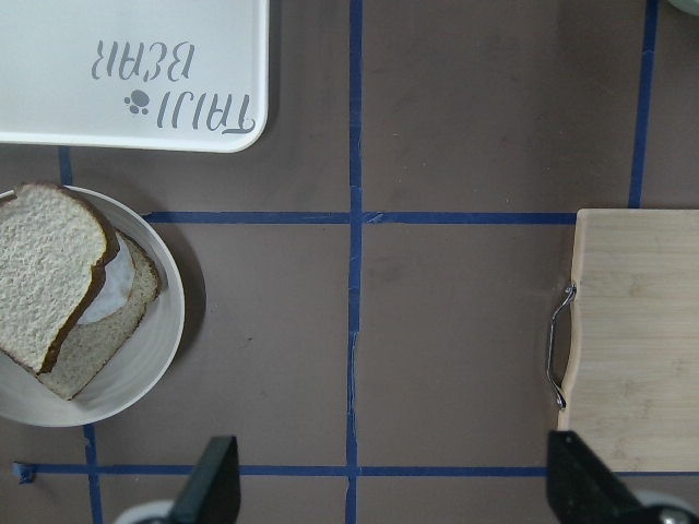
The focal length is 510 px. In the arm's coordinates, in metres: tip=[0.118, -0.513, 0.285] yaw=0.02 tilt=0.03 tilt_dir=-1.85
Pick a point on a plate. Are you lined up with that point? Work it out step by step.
Plate: at (142, 360)
Going straight down, the gripper lands at: (369, 289)
Offset right in the picture ≈ -0.198 m
Offset up in the picture ≈ -0.056 m
Picture right, in the arm's axes = (cos(yaw), sin(yaw)) = (cos(0.02), sin(0.02)) = (1.000, 0.020)
Picture up, in the arm's axes = (-sin(yaw), cos(yaw)) = (-0.020, 1.000)
Move = offset right * picture right + offset up * picture up = -0.198 * (1.000, 0.020) + (-0.056) * (-0.020, 1.000) = (-0.197, -0.060) m
Target = tip + move = (0.118, -0.513) + (-0.197, -0.060) = (-0.079, -0.573) m
Distance to move = sqrt((-0.197)^2 + (-0.060)^2) = 0.206 m
Lined up (within 0.02 m)? 0.206 >= 0.02, so no
